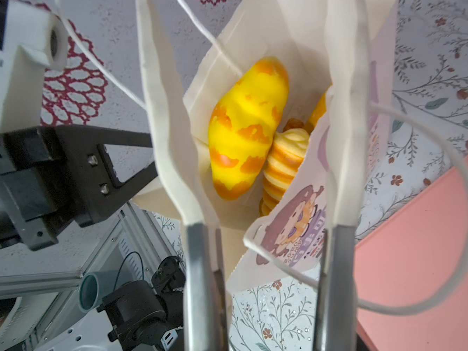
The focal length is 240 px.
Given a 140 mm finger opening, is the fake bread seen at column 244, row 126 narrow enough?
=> yes
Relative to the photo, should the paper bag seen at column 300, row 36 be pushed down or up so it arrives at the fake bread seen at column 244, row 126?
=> down
